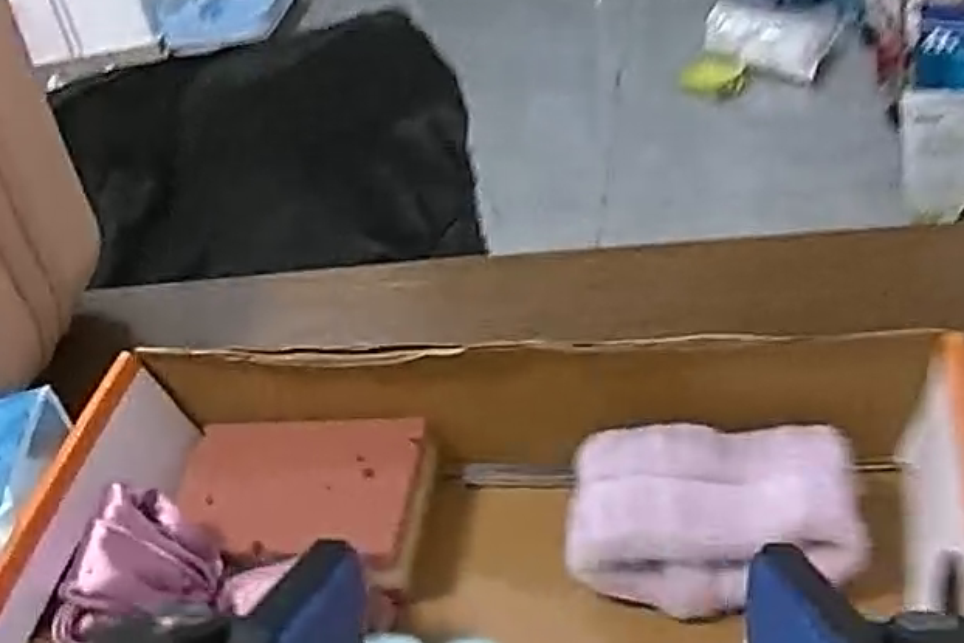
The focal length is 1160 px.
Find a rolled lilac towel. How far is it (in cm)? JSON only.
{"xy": [710, 508], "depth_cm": 38.4}
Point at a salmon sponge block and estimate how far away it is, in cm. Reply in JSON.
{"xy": [307, 488], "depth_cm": 43.0}
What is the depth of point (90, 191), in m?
1.20
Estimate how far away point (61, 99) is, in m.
1.17
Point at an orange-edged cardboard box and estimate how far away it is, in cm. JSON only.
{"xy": [957, 417], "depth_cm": 36.0}
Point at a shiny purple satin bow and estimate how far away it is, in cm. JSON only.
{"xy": [143, 543], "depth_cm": 37.9}
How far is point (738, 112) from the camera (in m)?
2.21
